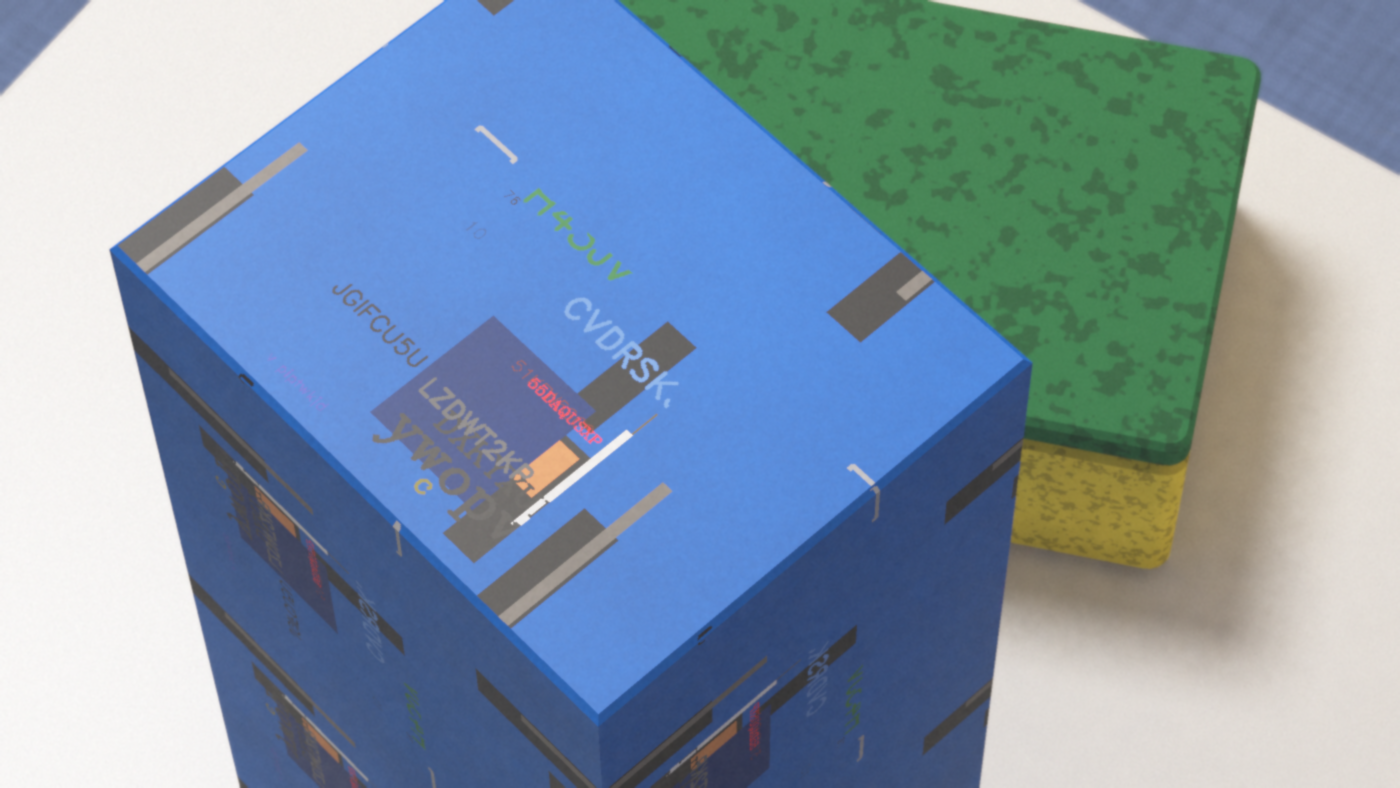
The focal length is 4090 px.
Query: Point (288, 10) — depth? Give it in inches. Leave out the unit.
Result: 27.2
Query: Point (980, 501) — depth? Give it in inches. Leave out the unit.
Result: 18.8
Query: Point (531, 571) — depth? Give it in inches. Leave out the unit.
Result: 17.5
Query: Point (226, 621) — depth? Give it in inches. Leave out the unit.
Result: 21.1
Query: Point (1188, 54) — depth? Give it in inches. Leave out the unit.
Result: 25.1
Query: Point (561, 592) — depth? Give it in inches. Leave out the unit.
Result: 17.5
